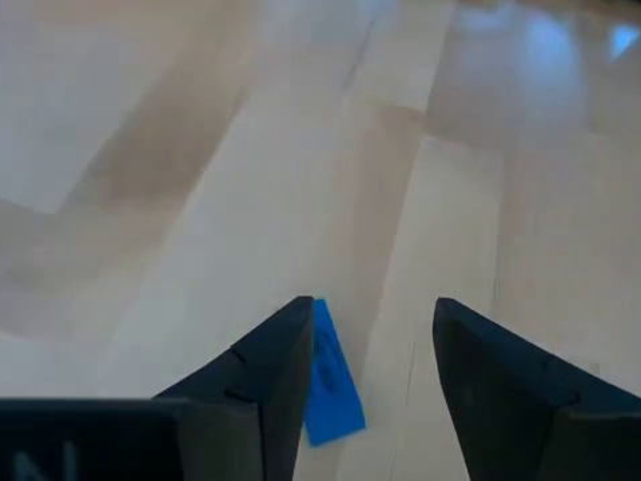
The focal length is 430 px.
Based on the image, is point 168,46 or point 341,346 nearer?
point 341,346

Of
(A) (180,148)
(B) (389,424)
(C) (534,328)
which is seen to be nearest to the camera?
(B) (389,424)

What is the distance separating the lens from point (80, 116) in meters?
0.213

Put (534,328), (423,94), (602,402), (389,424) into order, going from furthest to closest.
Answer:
(423,94), (534,328), (389,424), (602,402)

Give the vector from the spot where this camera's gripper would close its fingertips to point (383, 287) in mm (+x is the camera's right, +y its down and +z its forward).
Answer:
(12, 0, 72)

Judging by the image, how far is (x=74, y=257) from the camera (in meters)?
0.176

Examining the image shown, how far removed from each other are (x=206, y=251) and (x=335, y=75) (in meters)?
0.130

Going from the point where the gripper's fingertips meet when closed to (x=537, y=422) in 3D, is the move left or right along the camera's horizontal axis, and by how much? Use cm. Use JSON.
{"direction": "right", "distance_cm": 1.7}

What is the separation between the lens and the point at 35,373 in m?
0.152

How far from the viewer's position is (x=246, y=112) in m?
0.224

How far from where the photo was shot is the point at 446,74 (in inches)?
10.09

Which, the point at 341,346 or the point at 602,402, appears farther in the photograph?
the point at 341,346

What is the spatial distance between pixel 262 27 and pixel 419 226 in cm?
16.0

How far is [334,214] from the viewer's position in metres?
0.197

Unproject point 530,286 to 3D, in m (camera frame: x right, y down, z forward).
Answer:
(0.093, 0.020, 0.187)

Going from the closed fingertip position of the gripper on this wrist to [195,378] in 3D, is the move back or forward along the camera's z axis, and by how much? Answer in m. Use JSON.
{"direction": "back", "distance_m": 0.043}

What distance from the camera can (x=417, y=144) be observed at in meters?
0.224

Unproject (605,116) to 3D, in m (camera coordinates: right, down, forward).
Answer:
(0.170, -0.074, 0.250)

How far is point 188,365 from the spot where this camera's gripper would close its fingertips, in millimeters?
83

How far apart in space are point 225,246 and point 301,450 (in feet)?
0.281

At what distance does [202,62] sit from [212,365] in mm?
214

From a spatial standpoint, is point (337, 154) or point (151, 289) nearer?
point (151, 289)

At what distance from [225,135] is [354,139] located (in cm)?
6.5

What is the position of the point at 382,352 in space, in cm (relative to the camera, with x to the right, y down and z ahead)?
(2.4, 4.3, 16.6)

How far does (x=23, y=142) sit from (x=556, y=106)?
0.283 metres

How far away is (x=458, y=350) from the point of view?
0.088 meters

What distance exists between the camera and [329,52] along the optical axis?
10.06 inches
